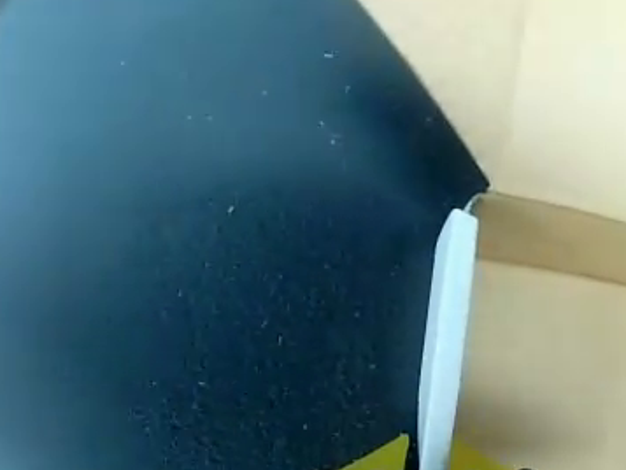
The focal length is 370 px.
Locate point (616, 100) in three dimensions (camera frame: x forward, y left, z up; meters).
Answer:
(0.106, -0.114, 0.064)

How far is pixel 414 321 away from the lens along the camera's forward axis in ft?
0.330

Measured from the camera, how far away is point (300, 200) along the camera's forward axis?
115mm

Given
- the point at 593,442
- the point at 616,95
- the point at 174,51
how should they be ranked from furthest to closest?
the point at 174,51 > the point at 616,95 > the point at 593,442

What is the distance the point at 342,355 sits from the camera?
10.3 cm

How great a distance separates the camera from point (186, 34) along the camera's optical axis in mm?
144

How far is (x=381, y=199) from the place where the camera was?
11.1cm

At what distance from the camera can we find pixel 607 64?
0.111m

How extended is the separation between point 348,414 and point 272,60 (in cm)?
12.6

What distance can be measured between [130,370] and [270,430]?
56 millimetres

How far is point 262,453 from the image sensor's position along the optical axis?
0.331ft

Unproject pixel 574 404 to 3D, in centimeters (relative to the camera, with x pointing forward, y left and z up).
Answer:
(8.7, -8.2, -5.3)

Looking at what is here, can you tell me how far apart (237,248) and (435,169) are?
0.066 meters

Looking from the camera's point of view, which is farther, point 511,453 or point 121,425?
point 121,425

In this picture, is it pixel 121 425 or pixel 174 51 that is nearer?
pixel 121 425

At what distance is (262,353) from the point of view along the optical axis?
0.352ft

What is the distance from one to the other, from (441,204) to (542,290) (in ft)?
0.142

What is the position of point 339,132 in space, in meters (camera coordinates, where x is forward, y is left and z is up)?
(0.119, -0.007, 0.034)

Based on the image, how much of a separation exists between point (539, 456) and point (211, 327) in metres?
0.115

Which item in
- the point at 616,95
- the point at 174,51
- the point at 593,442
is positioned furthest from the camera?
the point at 174,51

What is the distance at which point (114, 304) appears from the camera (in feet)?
0.398

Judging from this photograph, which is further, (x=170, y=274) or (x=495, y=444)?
(x=170, y=274)

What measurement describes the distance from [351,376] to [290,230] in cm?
4.7
